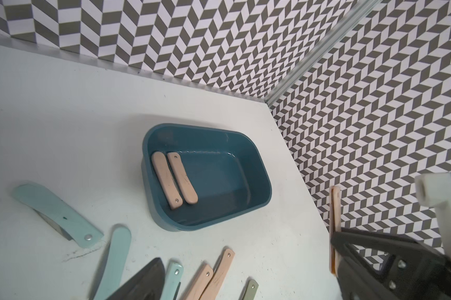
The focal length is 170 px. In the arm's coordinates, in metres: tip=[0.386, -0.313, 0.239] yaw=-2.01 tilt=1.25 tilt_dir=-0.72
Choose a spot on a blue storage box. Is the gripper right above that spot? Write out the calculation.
Blue storage box: pixel (224, 166)
Spot straight below the gripper: (136, 290)
Error right in the picture ≈ 0.112 m
Error up in the picture ≈ 0.236 m
Picture right, in the arm's axes = (cos(yaw), sin(yaw)) = (cos(-2.01), sin(-2.01)) = (-0.425, -0.905)
Picture up, in the arm's axes = (-sin(yaw), cos(yaw)) = (0.905, -0.425)
Move = error right · picture right + error up · picture up = 0.112 · (-0.425, -0.905) + 0.236 · (0.905, -0.425) = (0.166, -0.202) m
Goal = tip + move = (0.386, -0.313) + (0.166, -0.202) = (0.552, -0.515) m
Length of the move = √(0.166² + (-0.202)²) = 0.261 m
Lined up (within 0.02 m)? 0.261 ≥ 0.02, so no
